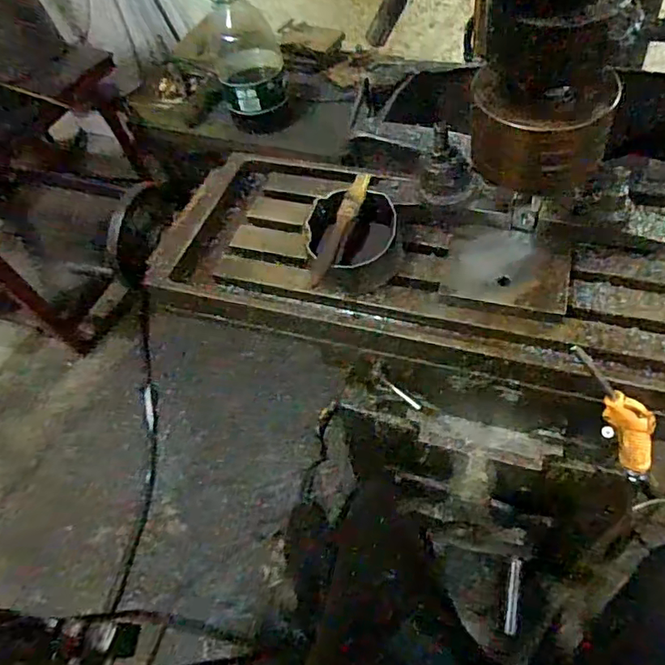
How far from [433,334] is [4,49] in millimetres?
1345

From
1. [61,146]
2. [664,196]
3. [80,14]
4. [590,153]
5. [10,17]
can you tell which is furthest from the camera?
[80,14]

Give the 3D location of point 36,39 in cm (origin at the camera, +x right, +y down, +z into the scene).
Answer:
(-73.9, -74.5, 137.8)

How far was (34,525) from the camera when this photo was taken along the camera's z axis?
1.48 meters

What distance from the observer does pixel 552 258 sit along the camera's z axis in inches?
21.16

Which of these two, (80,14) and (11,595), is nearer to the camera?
(11,595)

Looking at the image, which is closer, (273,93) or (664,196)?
(664,196)

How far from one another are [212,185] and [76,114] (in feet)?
3.48

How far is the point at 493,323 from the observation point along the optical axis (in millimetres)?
529

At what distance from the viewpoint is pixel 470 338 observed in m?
0.55

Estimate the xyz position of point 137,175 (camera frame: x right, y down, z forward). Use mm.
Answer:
(-632, -525, 1800)

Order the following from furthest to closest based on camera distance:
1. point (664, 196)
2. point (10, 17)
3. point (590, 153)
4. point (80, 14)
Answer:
1. point (80, 14)
2. point (10, 17)
3. point (664, 196)
4. point (590, 153)

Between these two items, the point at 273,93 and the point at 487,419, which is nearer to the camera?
the point at 487,419

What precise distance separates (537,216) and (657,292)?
0.14 meters

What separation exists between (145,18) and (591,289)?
201.1 cm

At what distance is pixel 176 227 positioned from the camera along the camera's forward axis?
0.68 m

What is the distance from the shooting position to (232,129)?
1.43 m

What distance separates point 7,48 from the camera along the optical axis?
1.32m

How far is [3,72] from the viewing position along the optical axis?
4.389 ft

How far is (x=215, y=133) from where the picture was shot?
1433mm

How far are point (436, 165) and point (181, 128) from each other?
1099 millimetres

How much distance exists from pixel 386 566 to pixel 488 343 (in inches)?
11.90

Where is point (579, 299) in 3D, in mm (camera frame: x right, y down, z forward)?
(254, -35, 519)
